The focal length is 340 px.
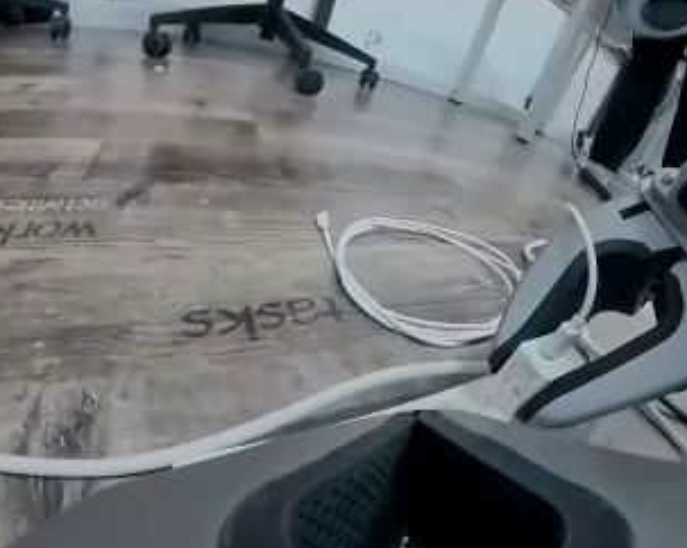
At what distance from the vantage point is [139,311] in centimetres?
21.2

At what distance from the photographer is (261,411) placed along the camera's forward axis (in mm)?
185

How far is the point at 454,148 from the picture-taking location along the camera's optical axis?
0.725 m

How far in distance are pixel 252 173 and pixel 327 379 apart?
268 mm

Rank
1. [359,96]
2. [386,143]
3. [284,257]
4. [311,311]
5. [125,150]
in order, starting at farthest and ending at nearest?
[359,96]
[386,143]
[125,150]
[284,257]
[311,311]

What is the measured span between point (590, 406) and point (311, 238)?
255mm

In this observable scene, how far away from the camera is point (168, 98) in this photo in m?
0.514

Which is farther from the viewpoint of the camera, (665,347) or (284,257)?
(284,257)

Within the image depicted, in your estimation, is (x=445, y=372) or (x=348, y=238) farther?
(x=348, y=238)

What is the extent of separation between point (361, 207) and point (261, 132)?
22.1cm

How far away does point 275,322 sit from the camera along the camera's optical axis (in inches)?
9.19

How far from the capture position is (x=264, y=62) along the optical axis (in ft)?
3.142

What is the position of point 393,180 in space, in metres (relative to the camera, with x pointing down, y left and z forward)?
(-0.135, -0.069, 0.473)

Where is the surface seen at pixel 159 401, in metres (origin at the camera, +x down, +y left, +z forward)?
(0.068, 0.098, 0.173)

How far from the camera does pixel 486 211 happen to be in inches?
18.69

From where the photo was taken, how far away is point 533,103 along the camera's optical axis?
3.604 feet

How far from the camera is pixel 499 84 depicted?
195.3 cm

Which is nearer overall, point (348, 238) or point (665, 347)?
point (665, 347)

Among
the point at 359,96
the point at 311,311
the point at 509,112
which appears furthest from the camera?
the point at 509,112

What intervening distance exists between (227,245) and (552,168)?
1.036m

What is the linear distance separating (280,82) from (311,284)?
0.716m

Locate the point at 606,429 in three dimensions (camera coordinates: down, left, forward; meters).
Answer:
(0.133, -0.207, 0.216)

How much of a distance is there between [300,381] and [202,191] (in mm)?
224
